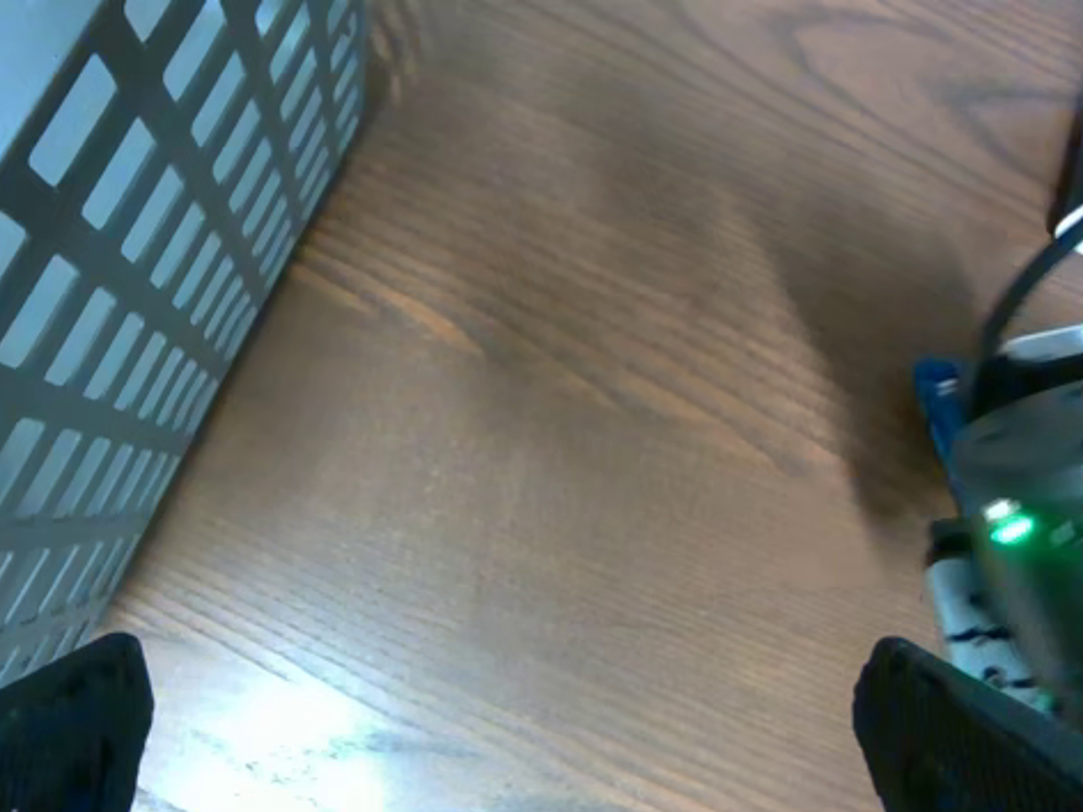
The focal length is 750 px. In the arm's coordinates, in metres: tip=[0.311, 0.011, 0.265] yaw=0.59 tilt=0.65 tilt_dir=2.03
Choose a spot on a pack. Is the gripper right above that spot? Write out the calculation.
Pack: pixel (935, 402)
Going straight down, the gripper lands at: (437, 589)
Error right in the picture ≈ 0.245 m
Error up in the picture ≈ 0.095 m
Picture right, in the arm's axes = (cos(yaw), sin(yaw)) = (cos(0.59), sin(0.59)) = (0.831, 0.556)
Picture up, in the arm's axes = (-sin(yaw), cos(yaw)) = (-0.556, 0.831)
Move = error right * picture right + error up * picture up = 0.245 * (0.831, 0.556) + 0.095 * (-0.556, 0.831) = (0.151, 0.215) m
Target = tip + move = (0.311, 0.011) + (0.151, 0.215) = (0.462, 0.226) m
Length of the move = sqrt(0.151^2 + 0.215^2) = 0.263 m
Lined up (within 0.02 m)? 0.263 >= 0.02, so no
